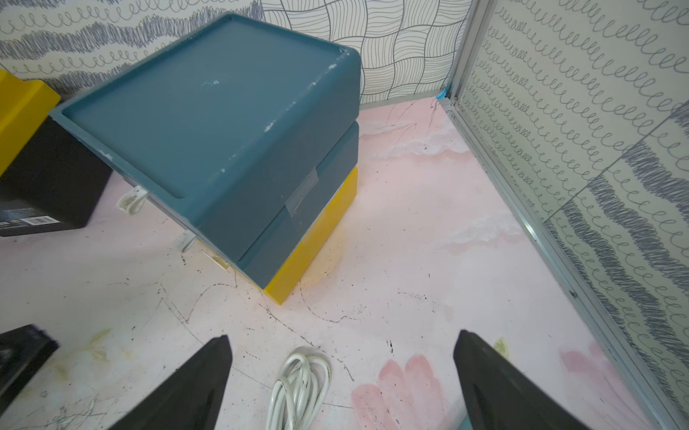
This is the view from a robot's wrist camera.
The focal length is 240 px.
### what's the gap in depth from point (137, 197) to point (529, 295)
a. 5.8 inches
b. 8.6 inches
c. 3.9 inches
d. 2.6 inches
a.

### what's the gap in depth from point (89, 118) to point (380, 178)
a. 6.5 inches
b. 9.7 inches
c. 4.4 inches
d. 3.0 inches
b.

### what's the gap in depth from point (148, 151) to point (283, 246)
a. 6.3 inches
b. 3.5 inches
b.

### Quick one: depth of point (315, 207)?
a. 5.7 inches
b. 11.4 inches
b.

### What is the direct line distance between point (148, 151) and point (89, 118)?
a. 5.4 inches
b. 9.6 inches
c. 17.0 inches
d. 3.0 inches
d.

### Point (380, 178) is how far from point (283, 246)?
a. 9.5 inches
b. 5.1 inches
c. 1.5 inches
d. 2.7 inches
a.

